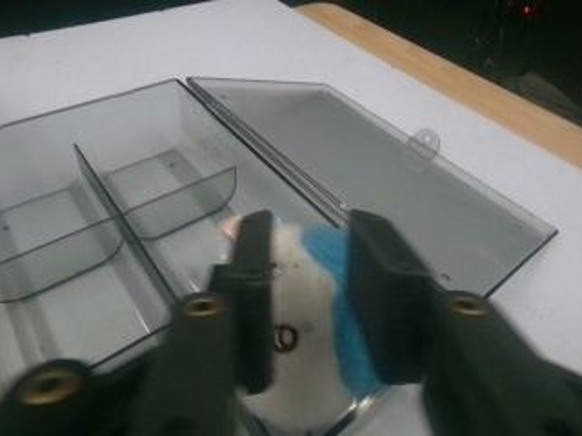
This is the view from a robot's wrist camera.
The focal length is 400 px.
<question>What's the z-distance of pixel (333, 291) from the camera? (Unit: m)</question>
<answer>approx. 0.099 m</answer>
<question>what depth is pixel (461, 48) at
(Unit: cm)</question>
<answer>approx. 146.6 cm</answer>
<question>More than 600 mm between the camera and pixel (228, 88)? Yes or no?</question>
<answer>no</answer>
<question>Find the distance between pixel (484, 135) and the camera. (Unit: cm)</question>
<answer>approx. 28.9 cm</answer>
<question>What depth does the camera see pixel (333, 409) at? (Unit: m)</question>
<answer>approx. 0.090 m</answer>
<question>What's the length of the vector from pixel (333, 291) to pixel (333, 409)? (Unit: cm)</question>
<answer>approx. 2.7 cm</answer>
